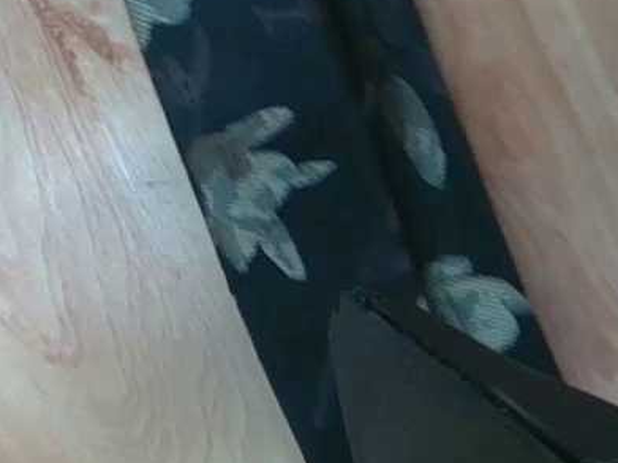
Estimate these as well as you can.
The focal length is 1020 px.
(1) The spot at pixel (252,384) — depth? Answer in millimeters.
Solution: 209 mm
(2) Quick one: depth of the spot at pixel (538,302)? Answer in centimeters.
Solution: 19.7 cm
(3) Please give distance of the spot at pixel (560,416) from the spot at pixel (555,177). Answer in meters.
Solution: 0.092 m
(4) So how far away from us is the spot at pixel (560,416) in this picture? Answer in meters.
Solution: 0.102 m
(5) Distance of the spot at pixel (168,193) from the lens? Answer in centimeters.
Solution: 19.4 cm
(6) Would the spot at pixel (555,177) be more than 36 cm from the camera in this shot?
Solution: no
